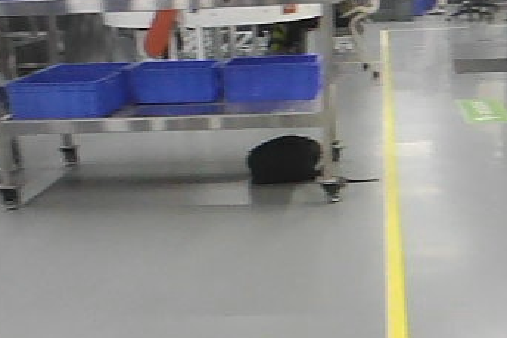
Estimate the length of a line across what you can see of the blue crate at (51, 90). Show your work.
Actual size ~ 53.7 cm
Endpoints: (8, 92), (129, 89)
Size in the image = sqrt((129 - 8)**2 + (92 - 89)**2) = 121 px
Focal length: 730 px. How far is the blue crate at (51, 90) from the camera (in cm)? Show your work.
Depth = focal length * actual size / size in the image = 730 * 53.7 / 121 = 324.0 cm
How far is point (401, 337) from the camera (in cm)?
195.9
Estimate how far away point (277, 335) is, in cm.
200.2
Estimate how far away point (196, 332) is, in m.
2.037
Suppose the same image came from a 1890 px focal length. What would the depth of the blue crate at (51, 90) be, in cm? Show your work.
Depth = focal length * actual size / size in the image = 1890 * 53.7 / 121 = 838.8 cm
